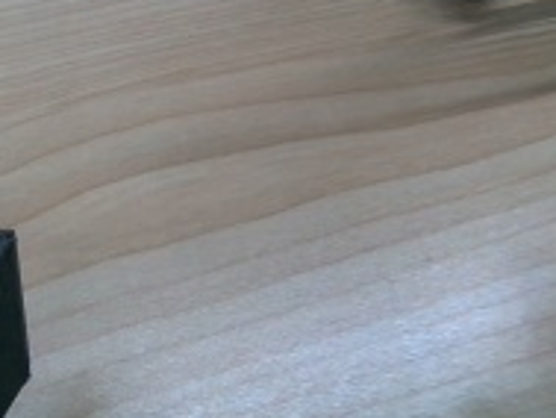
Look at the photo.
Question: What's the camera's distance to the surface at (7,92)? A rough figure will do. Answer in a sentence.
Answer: From where the picture was taken, the surface at (7,92) is about 15 centimeters away.

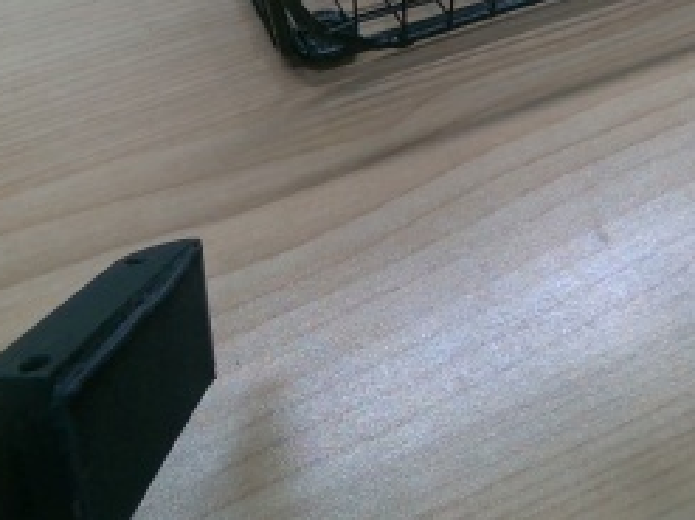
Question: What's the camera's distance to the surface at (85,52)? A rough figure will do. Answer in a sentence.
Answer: From where the picture was taken, the surface at (85,52) is about 18 centimeters away.

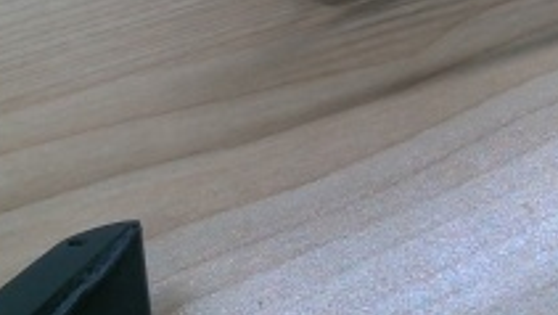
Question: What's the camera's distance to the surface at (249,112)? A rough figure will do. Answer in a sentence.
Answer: From where the picture was taken, the surface at (249,112) is about 13 centimeters away.

